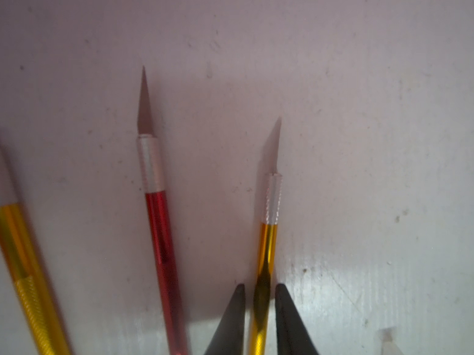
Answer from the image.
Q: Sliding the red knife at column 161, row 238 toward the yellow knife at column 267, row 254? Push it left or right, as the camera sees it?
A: right
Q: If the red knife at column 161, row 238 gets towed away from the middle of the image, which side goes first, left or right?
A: left
